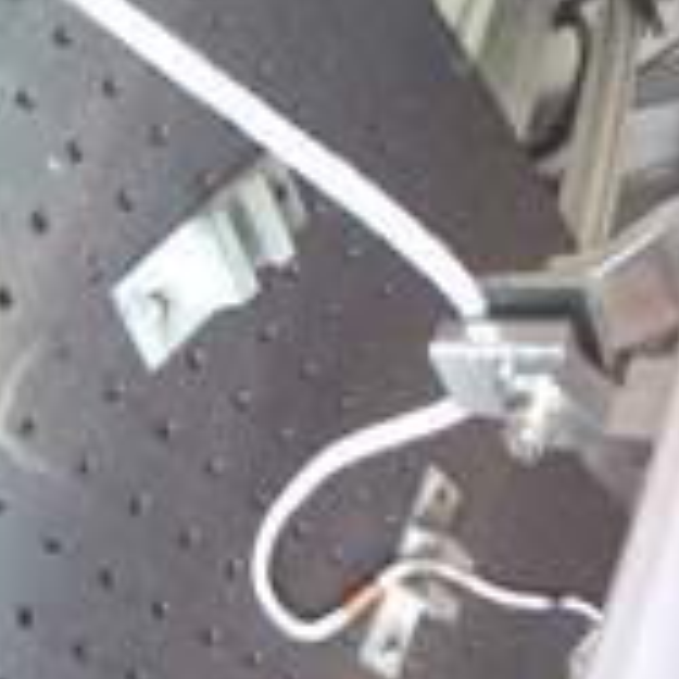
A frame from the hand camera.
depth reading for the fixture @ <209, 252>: 0.215 metres
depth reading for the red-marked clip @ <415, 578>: 0.298 metres
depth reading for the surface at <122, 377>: 0.211 metres
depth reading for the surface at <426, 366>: 0.311 metres
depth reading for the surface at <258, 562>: 0.242 metres
